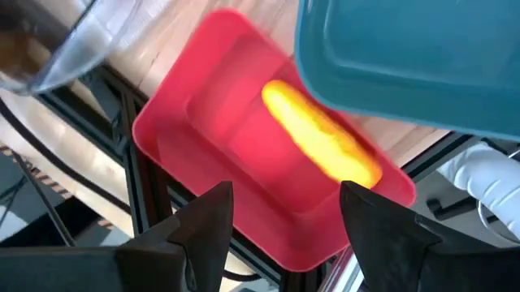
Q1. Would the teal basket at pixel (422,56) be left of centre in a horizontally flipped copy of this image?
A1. Yes

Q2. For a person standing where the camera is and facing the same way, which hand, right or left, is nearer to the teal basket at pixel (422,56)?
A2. Right

